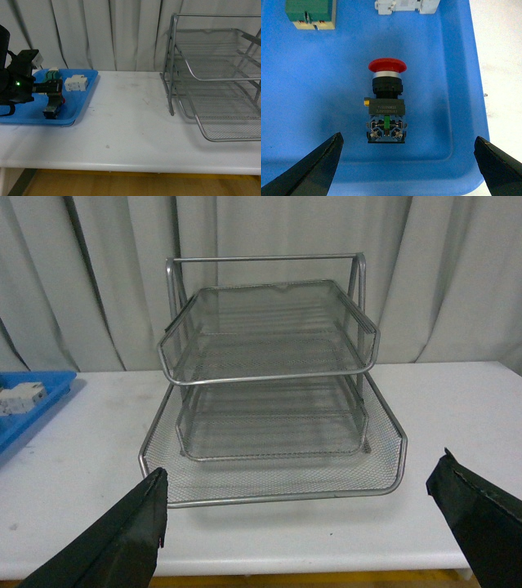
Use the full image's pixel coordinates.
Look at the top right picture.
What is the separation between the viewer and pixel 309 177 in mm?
68

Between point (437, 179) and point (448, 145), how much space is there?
0.145 ft

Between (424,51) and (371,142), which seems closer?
(371,142)

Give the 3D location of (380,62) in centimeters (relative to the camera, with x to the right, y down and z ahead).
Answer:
(-1.0, -3.4, 14.6)

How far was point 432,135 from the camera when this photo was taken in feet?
0.56

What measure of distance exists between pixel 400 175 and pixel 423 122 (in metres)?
0.06

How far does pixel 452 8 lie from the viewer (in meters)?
0.18

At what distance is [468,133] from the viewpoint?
0.15m

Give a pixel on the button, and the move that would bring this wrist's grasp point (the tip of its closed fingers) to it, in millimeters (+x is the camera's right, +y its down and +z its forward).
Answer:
[385, 106], offset (-14, -16, 40)

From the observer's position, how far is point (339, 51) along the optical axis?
0.609 feet

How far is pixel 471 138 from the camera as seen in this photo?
14.7 centimetres

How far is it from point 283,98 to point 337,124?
6.3 centimetres

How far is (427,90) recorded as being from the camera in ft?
0.60

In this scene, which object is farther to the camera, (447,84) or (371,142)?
(447,84)

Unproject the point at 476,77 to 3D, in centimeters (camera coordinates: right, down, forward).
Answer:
(8.2, -2.3, 15.7)

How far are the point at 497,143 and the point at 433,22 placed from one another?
16.1cm

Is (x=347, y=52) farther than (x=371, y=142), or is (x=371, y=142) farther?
(x=347, y=52)

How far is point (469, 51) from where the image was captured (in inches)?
6.47
